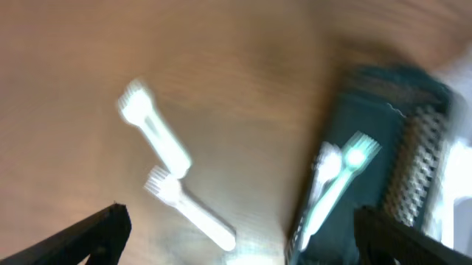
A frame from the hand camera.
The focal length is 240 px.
Give the end-effector-frame move to the white handle at (x=212, y=227), all three parts.
3.8 centimetres to the left; 21.1 centimetres down; 18.8 centimetres forward
Determine the left-right offset of the fork at (x=163, y=186) from the fingertips.
11.2 centimetres to the left
How much distance separates the camera from the fork at (x=163, y=186)?
approximately 36.2 centimetres
